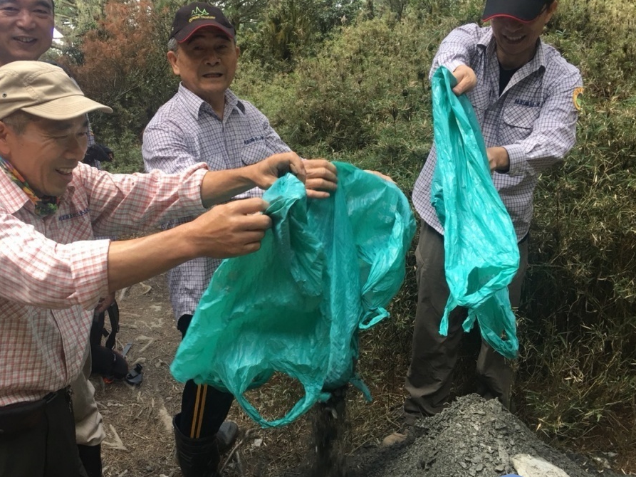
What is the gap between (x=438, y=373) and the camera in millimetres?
2718

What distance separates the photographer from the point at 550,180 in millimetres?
3338

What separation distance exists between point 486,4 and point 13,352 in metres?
2.13

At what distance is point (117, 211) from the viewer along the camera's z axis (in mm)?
1738

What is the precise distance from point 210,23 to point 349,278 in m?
1.11

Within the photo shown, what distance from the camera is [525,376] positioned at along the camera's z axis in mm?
3067

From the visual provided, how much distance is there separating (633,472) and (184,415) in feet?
6.62

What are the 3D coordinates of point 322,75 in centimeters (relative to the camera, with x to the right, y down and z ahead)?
(5, -180, 620)

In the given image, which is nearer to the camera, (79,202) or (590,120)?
(79,202)

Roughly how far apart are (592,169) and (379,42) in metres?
4.51

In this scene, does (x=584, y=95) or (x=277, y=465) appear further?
(x=584, y=95)

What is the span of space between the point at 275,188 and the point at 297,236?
0.55 ft

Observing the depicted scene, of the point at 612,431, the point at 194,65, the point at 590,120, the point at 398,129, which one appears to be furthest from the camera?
the point at 398,129

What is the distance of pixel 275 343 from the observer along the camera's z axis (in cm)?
186

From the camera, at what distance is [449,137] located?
6.89ft

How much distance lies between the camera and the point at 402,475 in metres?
2.13

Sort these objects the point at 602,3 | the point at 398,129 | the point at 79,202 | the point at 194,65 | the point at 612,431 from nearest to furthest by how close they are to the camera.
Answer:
1. the point at 79,202
2. the point at 194,65
3. the point at 612,431
4. the point at 398,129
5. the point at 602,3

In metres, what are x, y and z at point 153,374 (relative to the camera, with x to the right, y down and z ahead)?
(-1.17, 0.97, 4.00)

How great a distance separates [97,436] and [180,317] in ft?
2.15

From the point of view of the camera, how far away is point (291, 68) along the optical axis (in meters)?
8.50

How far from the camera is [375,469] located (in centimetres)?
237

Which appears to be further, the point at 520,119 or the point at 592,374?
the point at 592,374

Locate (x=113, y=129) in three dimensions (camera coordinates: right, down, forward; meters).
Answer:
(-3.17, -1.68, 8.54)
